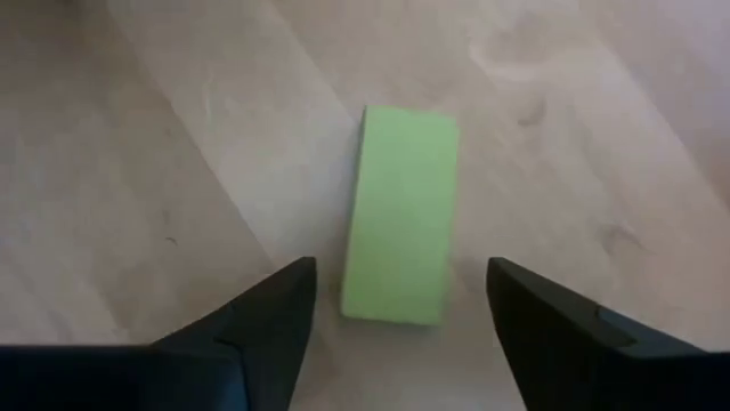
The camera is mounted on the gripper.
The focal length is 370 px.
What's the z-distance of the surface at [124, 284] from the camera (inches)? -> 4.4
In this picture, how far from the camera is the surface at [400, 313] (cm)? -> 10.3
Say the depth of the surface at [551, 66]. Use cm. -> 13.2
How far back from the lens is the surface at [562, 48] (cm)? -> 13.3
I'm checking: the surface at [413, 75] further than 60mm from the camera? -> yep
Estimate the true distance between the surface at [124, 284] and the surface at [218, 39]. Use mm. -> 85
